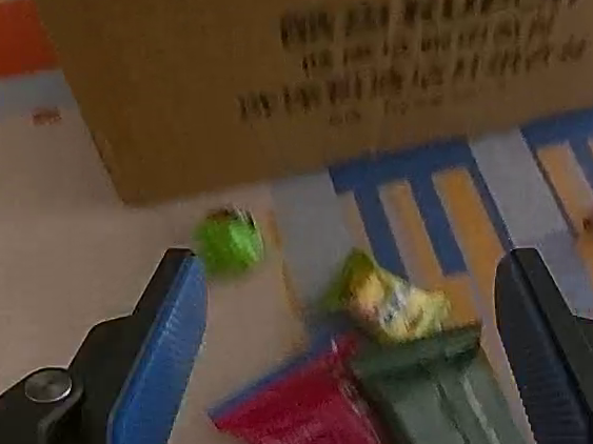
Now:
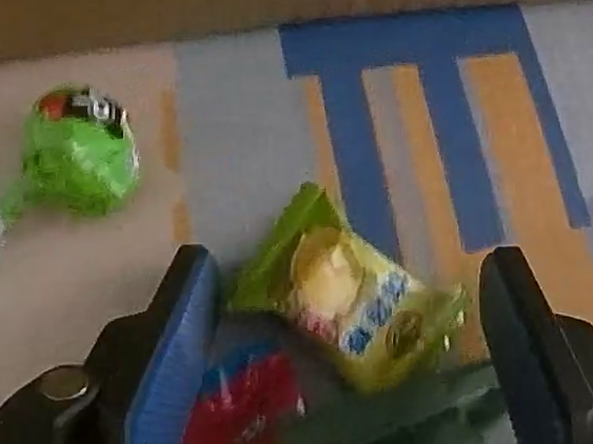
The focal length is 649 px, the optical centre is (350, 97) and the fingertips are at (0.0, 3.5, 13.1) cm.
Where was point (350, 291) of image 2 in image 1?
[382, 296]
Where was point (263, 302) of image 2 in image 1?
[337, 306]
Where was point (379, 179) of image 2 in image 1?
[391, 241]
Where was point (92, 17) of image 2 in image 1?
[230, 169]
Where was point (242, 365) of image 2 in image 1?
[330, 341]
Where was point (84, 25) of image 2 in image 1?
[226, 174]
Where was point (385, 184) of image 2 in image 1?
[395, 244]
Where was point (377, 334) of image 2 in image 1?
[398, 316]
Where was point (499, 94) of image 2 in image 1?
[457, 190]
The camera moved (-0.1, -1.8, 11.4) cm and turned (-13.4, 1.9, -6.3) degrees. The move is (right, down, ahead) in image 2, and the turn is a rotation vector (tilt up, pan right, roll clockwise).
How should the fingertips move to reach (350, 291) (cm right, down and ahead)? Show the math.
In image 1: (382, 296)
Lens distortion: small
Without the rotation = (382, 296) rotated by (13.4, -1.9, 6.3) degrees = (347, 140)
Shift in y = 140 − 291 = -151 px
Pixels from centre = 140 − 97 = 43 px
Depth = (focal length × move down − pixels from centre × move ahead) ÷ shift = (649 × (-1.8) − 43 × 11.4) ÷ (-151) = (-1168.2 − 490.2) ÷ (-151) = -1658.4 ÷ (-151) = 11.0 cm
Right of the camera = (x − centre x) × depth ÷ focal length = (350 − 350) × 11.0 ÷ 649 = 0.0 cm
Down from the camera = (y − centre y) × depth ÷ focal length = (291 − 97) × 11.0 ÷ 649 = 3.3 cm
Offset = (right, down, depth) − fingertips = (0.0, 3.3, 11.0) − (0.0, 3.5, 13.1) = (0.0, -0.2, -2.1) cm
Between the fingers? yes
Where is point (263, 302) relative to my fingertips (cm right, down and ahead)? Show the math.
In image 1: (337, 306)
Lens distortion: small
Without the rotation = (337, 306) rotated by (13.4, -1.9, 6.3) degrees = (303, 144)
Shift in y = 144 − 302 = -158 px
Pixels from centre = 144 − 97 = 47 px
Depth = (focal length × move down − pixels from centre × move ahead) ÷ shift = (649 × (-1.8) − 47 × 11.4) ÷ (-158) = (-1168.2 − 535.8) ÷ (-158) = -1704 ÷ (-158) = 10.8 cm
Right of the camera ≈ -1.5 cm
Down from the camera ≈ 3.6 cm
Offset = (right, down, depth) − fingertips = (-1.5, 3.6, 10.8) − (0.0, 3.5, 13.1) = (-1.5, 0.1, -2.3) cm
Between the fingers? yes
